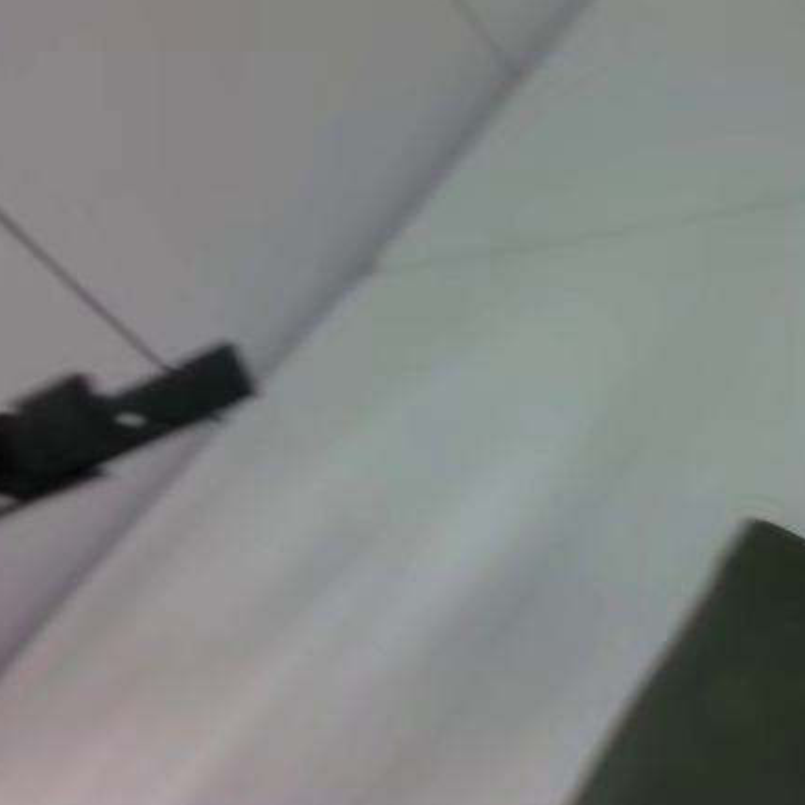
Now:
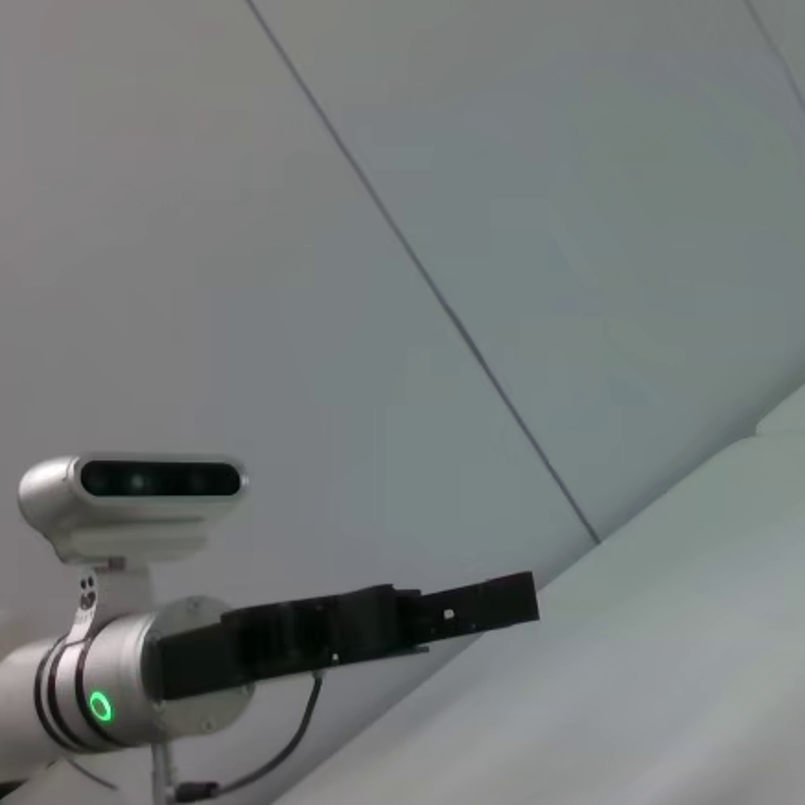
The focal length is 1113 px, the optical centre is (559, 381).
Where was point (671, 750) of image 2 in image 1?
[313, 690]
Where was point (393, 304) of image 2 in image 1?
out of view
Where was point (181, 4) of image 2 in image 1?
out of view
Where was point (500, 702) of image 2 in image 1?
[135, 646]
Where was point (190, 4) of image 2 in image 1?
out of view
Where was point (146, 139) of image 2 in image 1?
out of view
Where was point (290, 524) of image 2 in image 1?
out of view
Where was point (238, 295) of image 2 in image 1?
out of view
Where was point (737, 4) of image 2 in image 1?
out of view
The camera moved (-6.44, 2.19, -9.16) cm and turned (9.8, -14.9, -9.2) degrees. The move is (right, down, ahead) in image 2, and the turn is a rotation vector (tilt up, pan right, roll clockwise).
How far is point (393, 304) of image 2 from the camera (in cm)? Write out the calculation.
In image 1: out of view, so can't triangulate
Estimated depth ≈ 91.5 cm
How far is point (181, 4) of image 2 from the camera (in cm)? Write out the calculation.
In image 1: out of view, so can't triangulate
Estimated depth ≈ 85.3 cm
